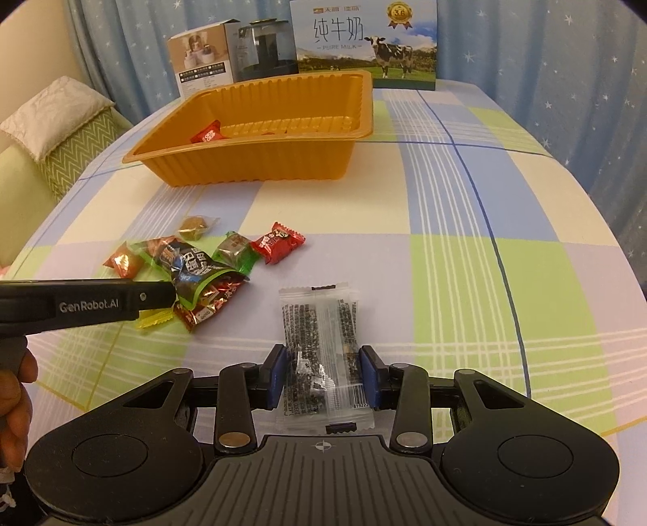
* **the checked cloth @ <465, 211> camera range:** 0.253 metres.
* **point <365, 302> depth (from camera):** 0.202 metres.
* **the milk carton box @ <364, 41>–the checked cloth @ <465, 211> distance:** 0.438 metres.
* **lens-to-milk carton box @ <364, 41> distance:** 0.442 metres.
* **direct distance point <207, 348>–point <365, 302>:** 0.111 metres.
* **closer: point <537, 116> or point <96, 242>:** Point <96, 242>.
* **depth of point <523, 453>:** 0.045 metres.
